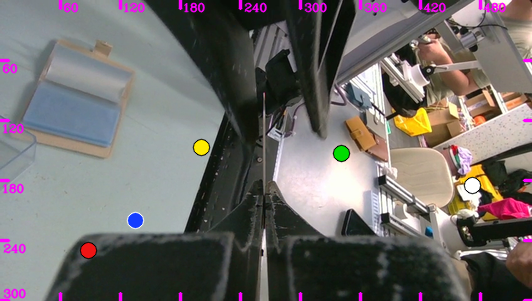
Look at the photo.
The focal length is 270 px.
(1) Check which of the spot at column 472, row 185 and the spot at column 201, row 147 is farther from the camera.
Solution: The spot at column 472, row 185
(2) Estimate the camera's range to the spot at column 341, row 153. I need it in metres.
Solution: 0.743 m
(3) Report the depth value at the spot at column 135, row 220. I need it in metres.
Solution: 0.365 m
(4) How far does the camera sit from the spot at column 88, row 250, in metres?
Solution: 0.033 m
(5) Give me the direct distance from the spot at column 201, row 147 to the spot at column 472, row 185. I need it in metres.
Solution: 3.756 m
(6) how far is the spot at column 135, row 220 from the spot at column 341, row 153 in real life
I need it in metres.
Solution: 0.544 m
